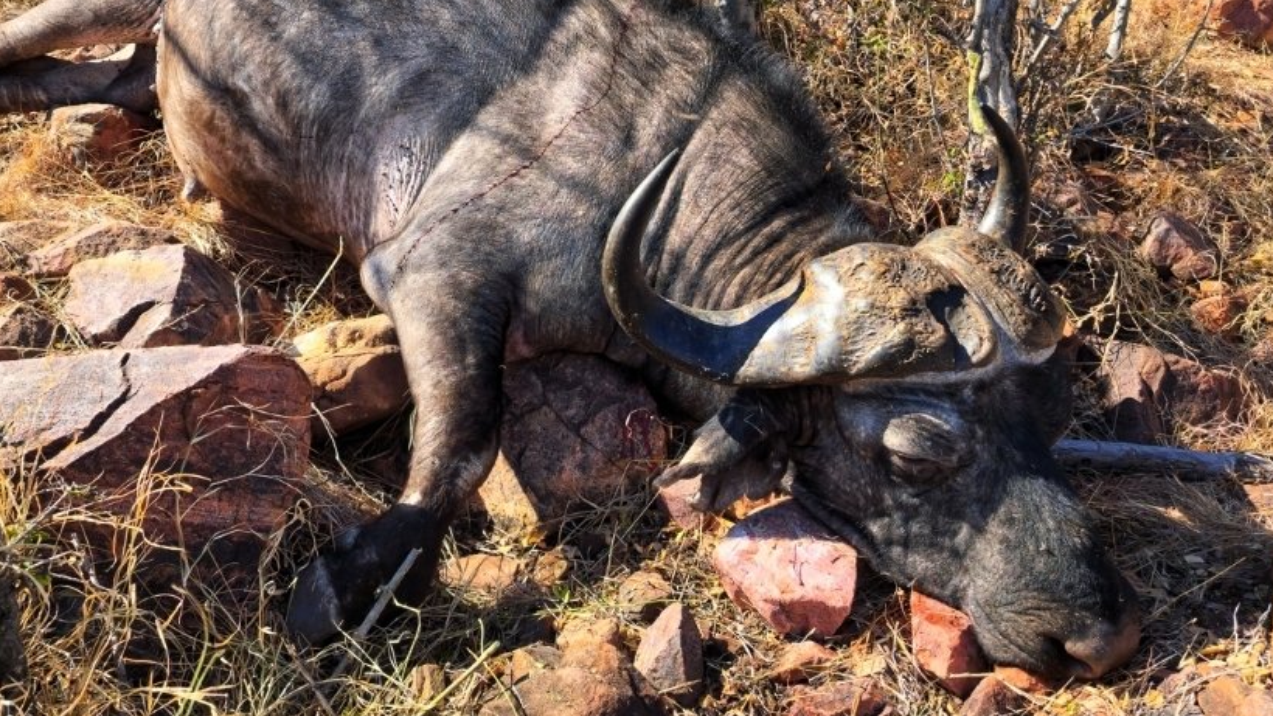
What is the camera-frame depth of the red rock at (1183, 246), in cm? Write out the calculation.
Edges: (1147, 232), (1218, 267)
Real span across the line of sight ≈ 32.8 cm
Span in the image = √((1218 − 1147)² + (267 − 232)²) = 79 px
Focal length ≈ 1170 px
Depth = focal length × real span ÷ span in the image = 1170 × 32.8 ÷ 79 = 485.8 cm
